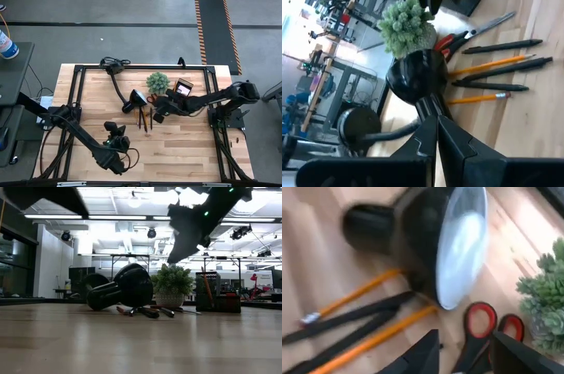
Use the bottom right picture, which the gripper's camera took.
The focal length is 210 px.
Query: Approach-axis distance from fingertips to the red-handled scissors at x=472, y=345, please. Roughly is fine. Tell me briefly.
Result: 9 centimetres forward.
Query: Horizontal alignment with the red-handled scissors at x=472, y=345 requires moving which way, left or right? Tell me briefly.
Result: From what I can see, right.
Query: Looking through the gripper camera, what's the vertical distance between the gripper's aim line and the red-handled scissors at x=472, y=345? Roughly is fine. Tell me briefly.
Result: Approximately 6 centimetres down.
